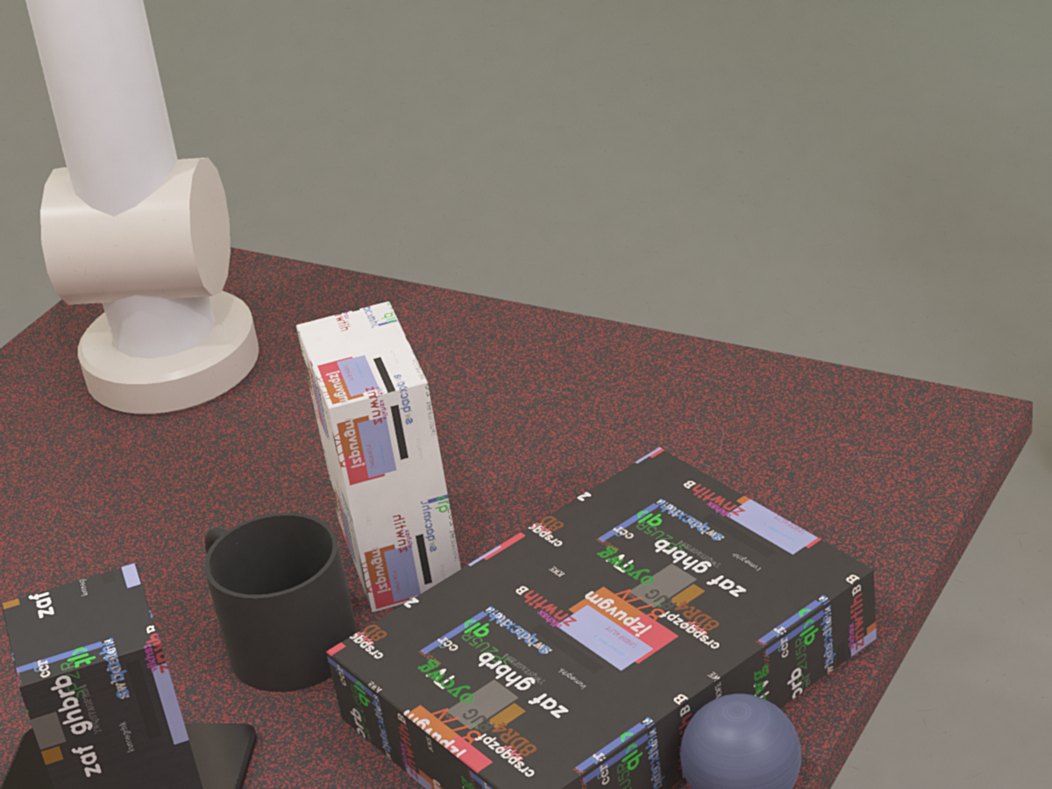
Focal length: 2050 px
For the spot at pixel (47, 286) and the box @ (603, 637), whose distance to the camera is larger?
Given the spot at pixel (47, 286) and the box @ (603, 637), the farther one from the lens is the spot at pixel (47, 286).
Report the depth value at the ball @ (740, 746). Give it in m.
The camera is separated from the ball @ (740, 746) by 1.1 meters.
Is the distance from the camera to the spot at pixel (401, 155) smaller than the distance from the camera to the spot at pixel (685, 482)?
no
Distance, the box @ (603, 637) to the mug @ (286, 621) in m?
Straight-line distance, the box @ (603, 637) to the mug @ (286, 621): 0.2 meters.
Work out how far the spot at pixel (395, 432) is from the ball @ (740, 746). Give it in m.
The actual distance between the spot at pixel (395, 432) and the ball @ (740, 746) is close to 0.3 meters.
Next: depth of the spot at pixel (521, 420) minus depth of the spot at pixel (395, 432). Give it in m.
The distance from the camera to the spot at pixel (521, 420) exceeds that to the spot at pixel (395, 432) by 0.2 meters.
